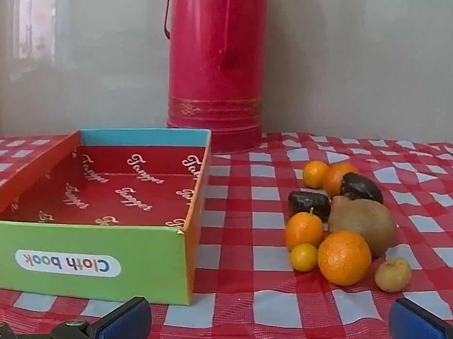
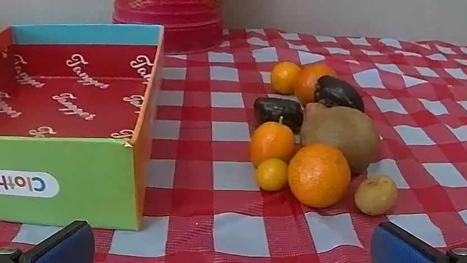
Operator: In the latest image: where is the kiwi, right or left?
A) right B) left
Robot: A
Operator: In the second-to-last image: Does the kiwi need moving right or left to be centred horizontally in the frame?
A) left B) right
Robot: A
